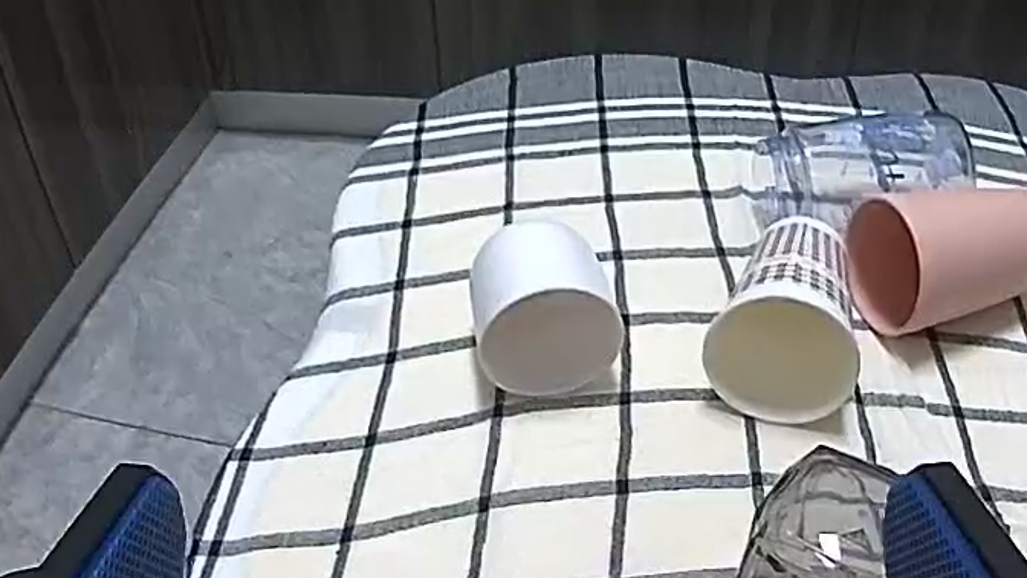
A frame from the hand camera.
If the pink cup at x=929, y=259 and the white cup at x=547, y=321 swapped places, which one would move rightward in the picture, the white cup at x=547, y=321 or the pink cup at x=929, y=259?
Answer: the white cup
After releasing the pink cup at x=929, y=259, which way in the camera image should the wrist move to get to the white cup at x=547, y=321, right or left?
Answer: left
